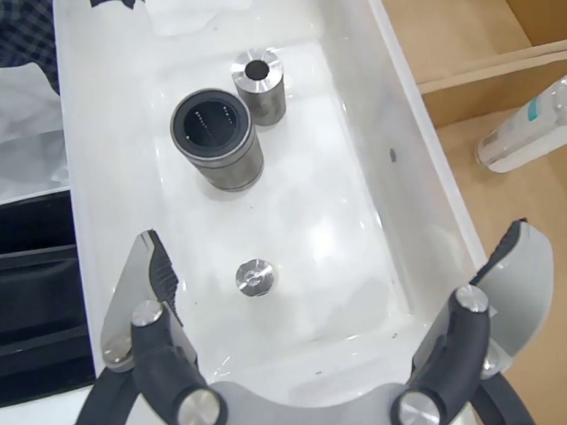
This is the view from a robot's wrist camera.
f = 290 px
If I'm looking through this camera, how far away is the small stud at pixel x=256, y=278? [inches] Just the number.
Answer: 7.5
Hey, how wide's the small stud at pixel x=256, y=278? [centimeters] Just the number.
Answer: 2.5
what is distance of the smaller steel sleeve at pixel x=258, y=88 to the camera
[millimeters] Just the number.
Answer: 213
